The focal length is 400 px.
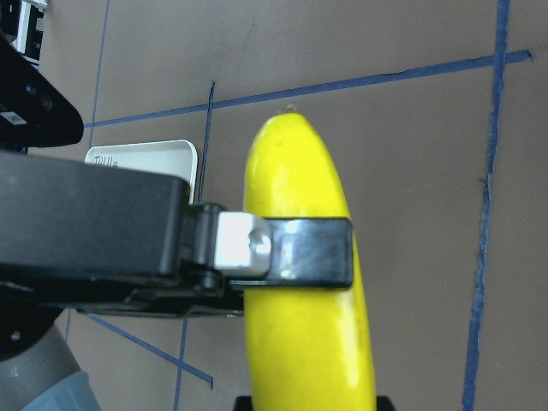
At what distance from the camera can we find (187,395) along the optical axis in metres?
0.584

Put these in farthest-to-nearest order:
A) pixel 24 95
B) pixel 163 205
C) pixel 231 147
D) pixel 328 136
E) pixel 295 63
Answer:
pixel 231 147 > pixel 295 63 > pixel 328 136 > pixel 24 95 > pixel 163 205

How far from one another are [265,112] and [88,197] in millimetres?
455

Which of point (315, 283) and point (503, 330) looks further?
point (503, 330)

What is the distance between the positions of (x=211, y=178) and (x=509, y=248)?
0.400 m

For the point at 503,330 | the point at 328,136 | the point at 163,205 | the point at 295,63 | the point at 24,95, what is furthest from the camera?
the point at 295,63

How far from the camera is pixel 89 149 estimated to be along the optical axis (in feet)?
2.845

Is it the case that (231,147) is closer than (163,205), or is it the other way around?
(163,205)

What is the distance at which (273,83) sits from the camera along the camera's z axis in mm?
530

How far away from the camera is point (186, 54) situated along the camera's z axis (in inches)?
26.27

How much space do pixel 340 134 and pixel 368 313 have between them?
0.199m

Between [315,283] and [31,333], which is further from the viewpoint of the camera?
[31,333]

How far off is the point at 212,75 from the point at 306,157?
0.522m

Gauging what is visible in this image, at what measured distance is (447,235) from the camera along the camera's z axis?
0.368m

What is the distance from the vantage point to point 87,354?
78.8 centimetres

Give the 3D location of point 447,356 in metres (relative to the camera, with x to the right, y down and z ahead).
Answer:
(0.156, 0.138, 0.358)

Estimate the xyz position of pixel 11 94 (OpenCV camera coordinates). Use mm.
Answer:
(-108, -45, 162)

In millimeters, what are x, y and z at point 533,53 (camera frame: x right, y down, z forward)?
(220, -129, 336)

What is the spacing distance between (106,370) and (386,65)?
70.4 centimetres

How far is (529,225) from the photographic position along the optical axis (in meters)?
0.327

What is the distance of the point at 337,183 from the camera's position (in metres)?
0.143

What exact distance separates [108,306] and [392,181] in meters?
0.335

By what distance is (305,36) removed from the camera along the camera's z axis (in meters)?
0.502
